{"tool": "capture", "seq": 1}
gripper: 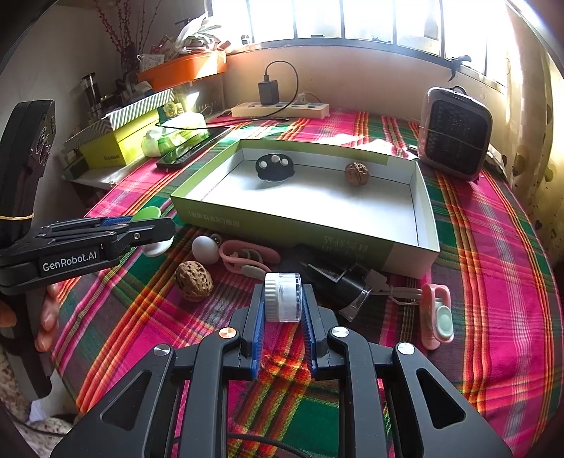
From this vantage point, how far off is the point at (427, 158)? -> 10.4 in
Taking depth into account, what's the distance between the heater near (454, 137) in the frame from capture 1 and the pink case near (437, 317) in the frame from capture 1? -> 10.5 in
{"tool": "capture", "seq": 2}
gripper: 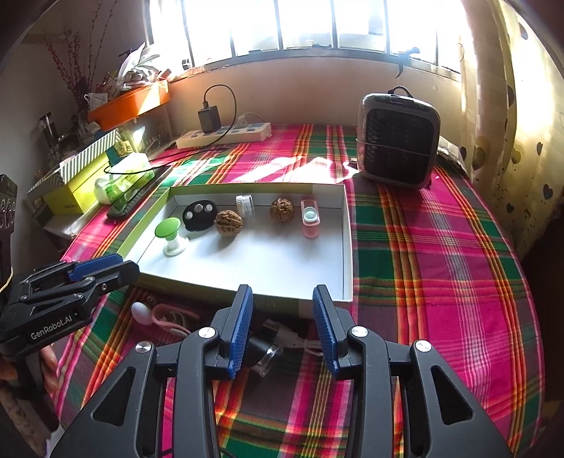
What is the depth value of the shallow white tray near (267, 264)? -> 8.3 in
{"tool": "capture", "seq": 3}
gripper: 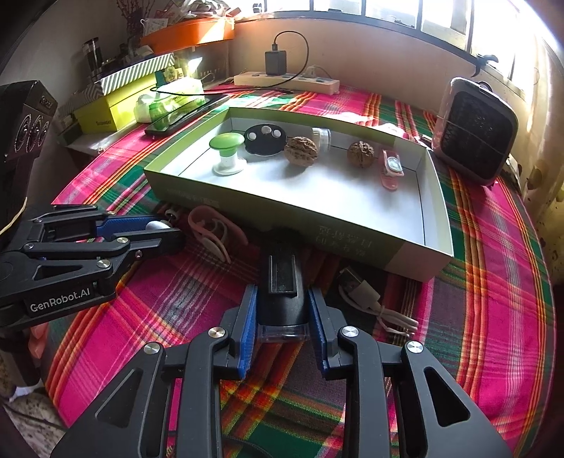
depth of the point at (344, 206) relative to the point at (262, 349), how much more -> 2.5 in
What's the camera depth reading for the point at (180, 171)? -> 7.9 in
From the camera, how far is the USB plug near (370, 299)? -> 4.4 in
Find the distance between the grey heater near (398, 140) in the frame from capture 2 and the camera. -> 9.2 in
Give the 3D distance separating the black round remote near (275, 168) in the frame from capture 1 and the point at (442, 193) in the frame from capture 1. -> 8.9 in
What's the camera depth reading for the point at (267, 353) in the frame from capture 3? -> 4.3 in
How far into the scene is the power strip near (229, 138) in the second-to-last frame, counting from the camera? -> 18.4 in
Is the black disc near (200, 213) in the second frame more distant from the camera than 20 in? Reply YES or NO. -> NO
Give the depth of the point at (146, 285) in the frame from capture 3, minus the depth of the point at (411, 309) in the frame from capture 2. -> -1.1 in
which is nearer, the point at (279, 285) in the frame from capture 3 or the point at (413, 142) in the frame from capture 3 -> the point at (279, 285) in the frame from capture 3
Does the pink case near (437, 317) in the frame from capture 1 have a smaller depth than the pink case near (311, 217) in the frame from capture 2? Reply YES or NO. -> YES
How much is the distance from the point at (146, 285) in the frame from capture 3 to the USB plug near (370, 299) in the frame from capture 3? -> 5.9 in
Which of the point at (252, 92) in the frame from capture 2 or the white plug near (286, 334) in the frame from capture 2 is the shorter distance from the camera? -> the white plug near (286, 334) in the frame from capture 2
